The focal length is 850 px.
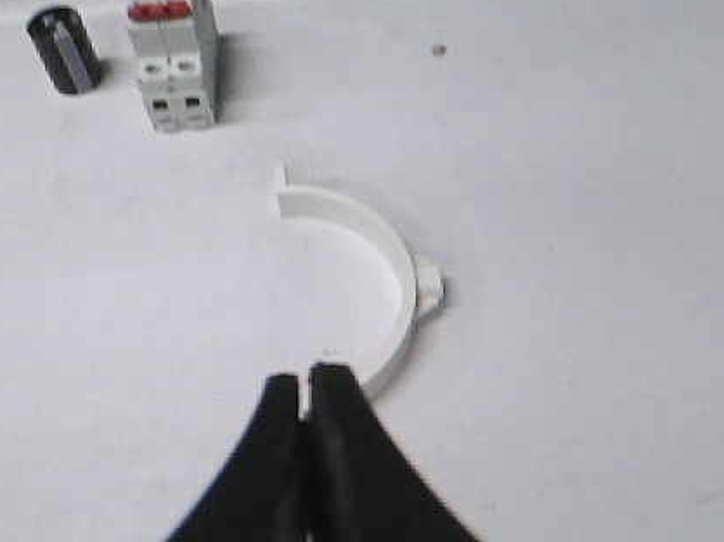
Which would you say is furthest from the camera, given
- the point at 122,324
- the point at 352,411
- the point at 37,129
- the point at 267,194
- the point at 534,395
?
the point at 37,129

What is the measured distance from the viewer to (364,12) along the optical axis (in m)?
0.510

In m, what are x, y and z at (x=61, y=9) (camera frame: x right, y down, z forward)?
(-0.167, -0.145, 0.457)

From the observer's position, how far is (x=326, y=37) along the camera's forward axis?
0.500 m

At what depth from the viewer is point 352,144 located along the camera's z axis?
1.484ft

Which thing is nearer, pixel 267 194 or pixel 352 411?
pixel 352 411

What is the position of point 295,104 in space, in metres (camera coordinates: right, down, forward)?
(-0.037, -0.093, 0.470)

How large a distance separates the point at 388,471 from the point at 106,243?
0.362 metres

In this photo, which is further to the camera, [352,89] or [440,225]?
[352,89]

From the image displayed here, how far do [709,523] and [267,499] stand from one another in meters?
0.304

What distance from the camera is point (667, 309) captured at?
1.288 ft

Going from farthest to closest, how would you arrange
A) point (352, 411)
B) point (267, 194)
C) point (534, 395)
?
point (267, 194), point (534, 395), point (352, 411)

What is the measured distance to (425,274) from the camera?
15.34 inches

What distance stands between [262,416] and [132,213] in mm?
353

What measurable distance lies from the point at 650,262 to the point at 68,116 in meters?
0.317

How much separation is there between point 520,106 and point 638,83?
6.5 centimetres

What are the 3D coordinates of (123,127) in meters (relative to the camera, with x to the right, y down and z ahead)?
(-0.133, -0.080, 0.466)

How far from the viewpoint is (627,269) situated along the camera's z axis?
0.405 metres

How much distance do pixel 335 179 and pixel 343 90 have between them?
2.49 inches

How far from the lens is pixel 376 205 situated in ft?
1.413

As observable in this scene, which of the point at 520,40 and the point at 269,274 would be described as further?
the point at 520,40

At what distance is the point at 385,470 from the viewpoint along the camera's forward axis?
0.088 meters

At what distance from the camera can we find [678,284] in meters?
0.400
